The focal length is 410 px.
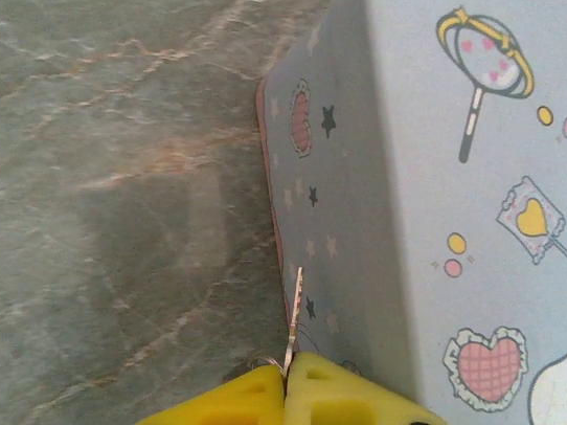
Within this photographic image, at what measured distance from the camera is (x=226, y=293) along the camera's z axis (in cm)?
13.3

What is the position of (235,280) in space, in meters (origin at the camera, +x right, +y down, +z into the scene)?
(-0.016, 0.022, 0.134)

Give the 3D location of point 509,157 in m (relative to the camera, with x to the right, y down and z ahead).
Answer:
(0.041, -0.010, 0.075)

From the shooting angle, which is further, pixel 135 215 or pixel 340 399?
pixel 135 215

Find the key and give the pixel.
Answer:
[295,312]

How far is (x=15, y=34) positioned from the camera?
0.376 ft

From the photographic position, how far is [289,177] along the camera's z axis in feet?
0.384

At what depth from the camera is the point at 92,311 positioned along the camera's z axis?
0.120 m

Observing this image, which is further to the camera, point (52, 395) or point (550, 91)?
point (52, 395)

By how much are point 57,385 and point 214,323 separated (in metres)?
0.049

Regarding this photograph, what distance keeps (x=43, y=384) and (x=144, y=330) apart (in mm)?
31

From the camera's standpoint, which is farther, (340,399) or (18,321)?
(18,321)

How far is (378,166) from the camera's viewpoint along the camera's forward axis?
73 millimetres

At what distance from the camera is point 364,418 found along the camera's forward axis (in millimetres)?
69

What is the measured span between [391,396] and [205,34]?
116 mm

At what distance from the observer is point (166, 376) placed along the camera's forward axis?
0.417 feet

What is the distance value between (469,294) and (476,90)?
36 millimetres

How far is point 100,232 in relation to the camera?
0.398 feet
